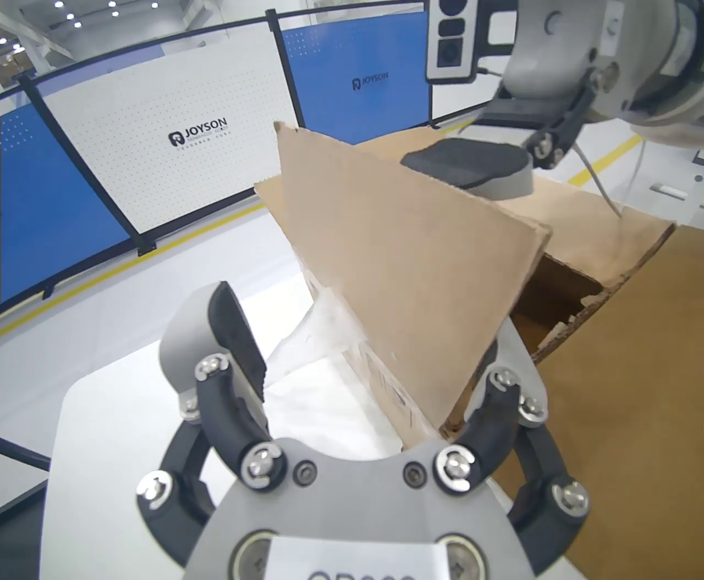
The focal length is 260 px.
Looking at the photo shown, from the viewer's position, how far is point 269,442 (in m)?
0.06

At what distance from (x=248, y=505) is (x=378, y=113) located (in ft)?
9.45

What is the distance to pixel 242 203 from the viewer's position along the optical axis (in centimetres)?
217.8

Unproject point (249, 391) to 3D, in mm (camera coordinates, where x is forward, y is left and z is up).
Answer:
(88, 37, -35)

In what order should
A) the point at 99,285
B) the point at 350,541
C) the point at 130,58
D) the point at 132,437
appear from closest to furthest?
the point at 350,541, the point at 132,437, the point at 130,58, the point at 99,285

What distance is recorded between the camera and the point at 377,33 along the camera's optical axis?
6.596 feet

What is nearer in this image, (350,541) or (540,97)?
(350,541)

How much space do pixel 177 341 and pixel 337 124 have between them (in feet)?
8.56

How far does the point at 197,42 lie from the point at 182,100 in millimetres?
356

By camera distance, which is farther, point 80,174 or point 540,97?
point 80,174

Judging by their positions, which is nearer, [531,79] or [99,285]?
[531,79]

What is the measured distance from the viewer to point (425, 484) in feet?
0.18

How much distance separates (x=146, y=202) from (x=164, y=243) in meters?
0.31

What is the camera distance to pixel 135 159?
1.63 meters

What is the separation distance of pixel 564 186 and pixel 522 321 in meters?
0.17

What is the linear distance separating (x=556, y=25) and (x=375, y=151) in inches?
11.90

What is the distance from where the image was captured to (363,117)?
2.33 meters

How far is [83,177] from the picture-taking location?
150.9cm

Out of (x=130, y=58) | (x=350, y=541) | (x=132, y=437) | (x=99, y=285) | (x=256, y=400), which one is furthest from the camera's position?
(x=99, y=285)

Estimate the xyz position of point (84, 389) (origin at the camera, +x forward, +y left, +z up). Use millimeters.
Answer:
(388, 437, -159)

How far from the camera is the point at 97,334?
4.510 ft

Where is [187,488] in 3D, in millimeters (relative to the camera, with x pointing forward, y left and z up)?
(69, 48, -55)

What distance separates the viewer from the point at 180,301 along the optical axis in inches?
57.84
